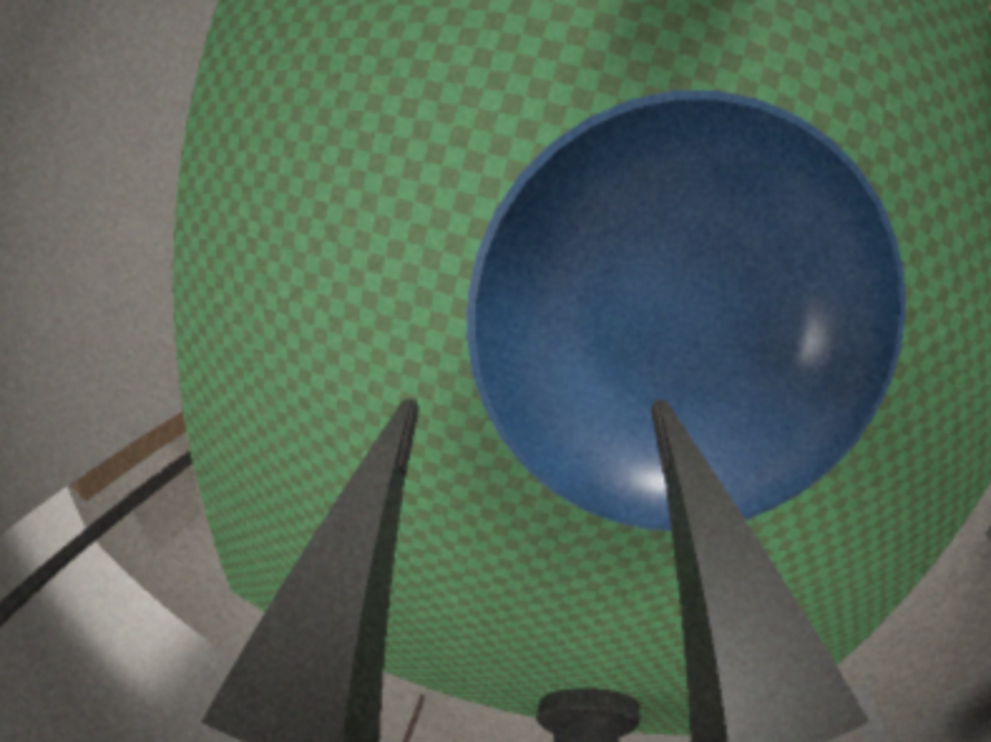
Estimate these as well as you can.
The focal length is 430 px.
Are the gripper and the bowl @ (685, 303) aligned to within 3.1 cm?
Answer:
No
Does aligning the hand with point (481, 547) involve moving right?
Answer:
No
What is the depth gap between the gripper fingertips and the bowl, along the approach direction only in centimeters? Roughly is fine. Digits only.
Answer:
6
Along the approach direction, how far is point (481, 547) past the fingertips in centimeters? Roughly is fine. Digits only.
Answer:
1
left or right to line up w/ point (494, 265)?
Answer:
left
